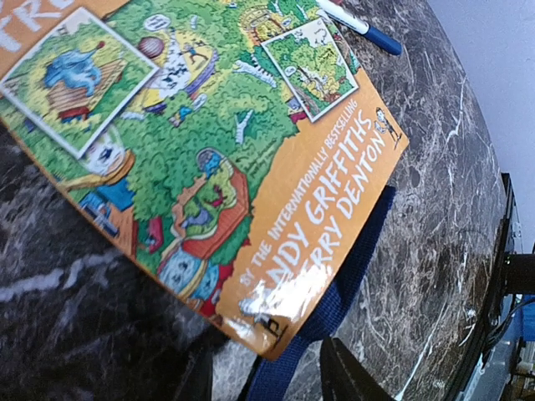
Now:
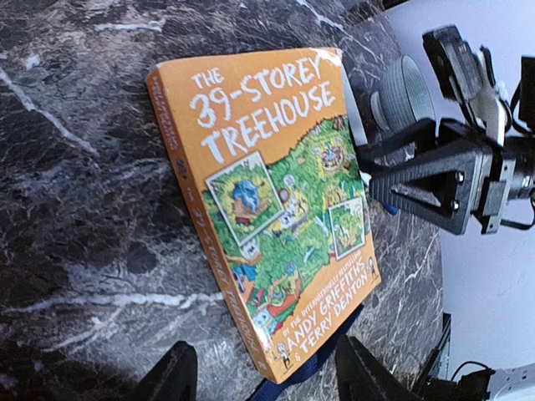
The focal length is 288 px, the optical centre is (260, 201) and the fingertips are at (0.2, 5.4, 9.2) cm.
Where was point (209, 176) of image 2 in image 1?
[2, 77]
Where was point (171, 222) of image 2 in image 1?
[7, 169]
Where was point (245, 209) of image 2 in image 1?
[74, 94]
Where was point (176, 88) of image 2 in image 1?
out of view
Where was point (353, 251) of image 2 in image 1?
[340, 102]
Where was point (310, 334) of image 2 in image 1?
[304, 265]
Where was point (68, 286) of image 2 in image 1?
out of view
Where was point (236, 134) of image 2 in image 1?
[39, 3]
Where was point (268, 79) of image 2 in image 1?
out of view
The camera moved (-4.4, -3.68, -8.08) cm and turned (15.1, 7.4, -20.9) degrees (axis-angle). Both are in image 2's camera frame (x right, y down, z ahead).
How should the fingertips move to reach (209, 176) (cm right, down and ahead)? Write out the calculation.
Match in image 1: (2, 77)
Lens distortion: too large to triangulate
Depth: about 14.1 cm
Right of the camera = (x - centre x) * depth / focal length = (209 - 260) * 14.1 / 288 = -2.5 cm
Down from the camera = (y - centre y) * depth / focal length = (176 - 201) * 14.1 / 288 = -1.2 cm
Offset = (right, down, depth) - fingertips = (-2.5, -1.2, 14.1) - (0.2, 5.4, 9.2) = (-2.7, -6.6, 4.9) cm
Is that point where the fingertips would close? no
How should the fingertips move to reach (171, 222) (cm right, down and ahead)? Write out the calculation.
Match in image 1: (7, 169)
Lens distortion: too large to triangulate
Depth: about 14.7 cm
Right of the camera: about -4.7 cm
Down from the camera: about 1.1 cm
Offset = (right, down, depth) - fingertips = (-4.7, 1.1, 14.7) - (0.2, 5.4, 9.2) = (-4.9, -4.3, 5.5) cm
Is that point where the fingertips would close? no
